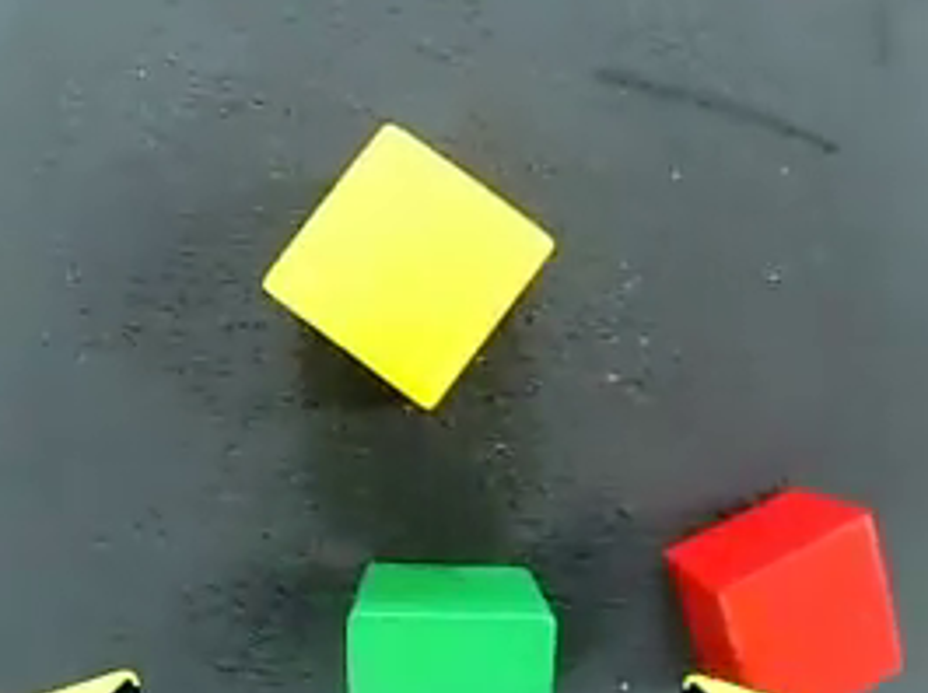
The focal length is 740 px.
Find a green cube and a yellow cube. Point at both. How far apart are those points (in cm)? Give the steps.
Green cube: at (449, 645), depth ≈ 10.2 cm
Yellow cube: at (411, 260), depth ≈ 10.0 cm
Offset in the image plane ≈ 5.4 cm
Depth offset = 10.2 − 10.0 = 0.2 cm
Distance = √(offset in the image plane² + depth offset²) = √(5.4² + 0.2²) = 5.4 cm
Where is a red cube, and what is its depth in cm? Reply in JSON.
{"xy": [782, 586], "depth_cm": 10.0}
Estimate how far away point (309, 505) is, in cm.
13.1
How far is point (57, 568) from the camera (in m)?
0.132
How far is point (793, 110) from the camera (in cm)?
12.5
